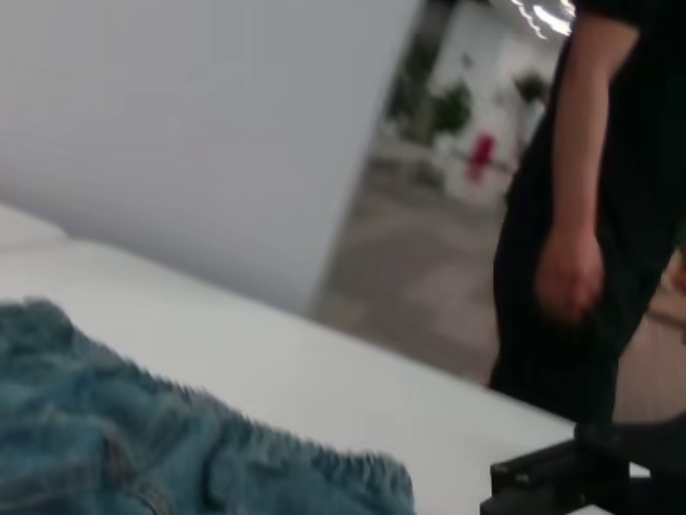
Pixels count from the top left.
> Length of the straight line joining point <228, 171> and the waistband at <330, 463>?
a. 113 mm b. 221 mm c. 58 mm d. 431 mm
d. 431 mm
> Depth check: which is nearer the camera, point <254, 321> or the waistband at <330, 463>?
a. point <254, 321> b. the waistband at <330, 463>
b. the waistband at <330, 463>
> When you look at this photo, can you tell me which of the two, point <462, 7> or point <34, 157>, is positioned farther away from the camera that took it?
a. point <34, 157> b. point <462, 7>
b. point <462, 7>
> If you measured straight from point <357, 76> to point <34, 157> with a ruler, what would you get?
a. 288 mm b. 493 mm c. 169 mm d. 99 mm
a. 288 mm
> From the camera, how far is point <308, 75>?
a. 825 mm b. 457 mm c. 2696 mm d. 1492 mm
a. 825 mm
